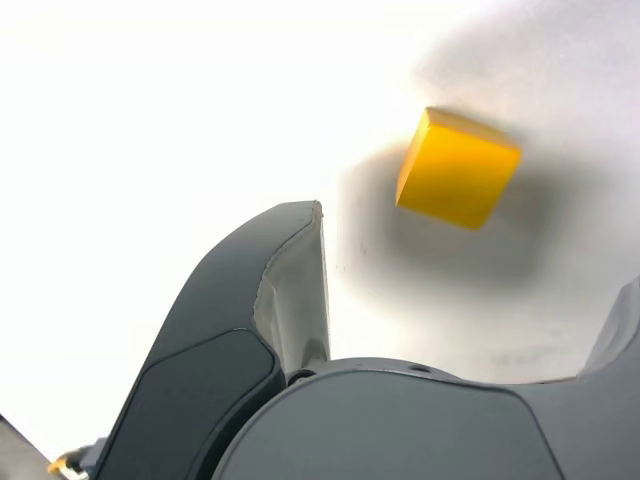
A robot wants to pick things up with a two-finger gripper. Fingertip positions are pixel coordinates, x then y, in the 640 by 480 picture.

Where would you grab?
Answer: [[381, 198], [529, 115]]

